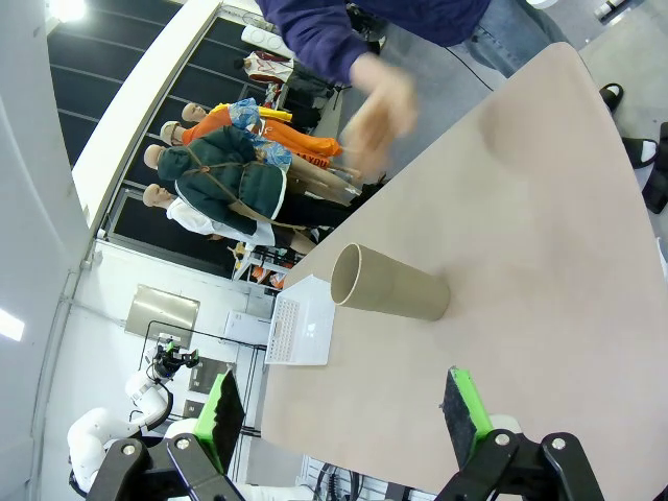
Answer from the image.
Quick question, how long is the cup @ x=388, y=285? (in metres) 0.171
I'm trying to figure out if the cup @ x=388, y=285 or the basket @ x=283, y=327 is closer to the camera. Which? cup
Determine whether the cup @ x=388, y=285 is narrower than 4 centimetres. Nope.
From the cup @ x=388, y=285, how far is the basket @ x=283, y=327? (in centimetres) 62.5
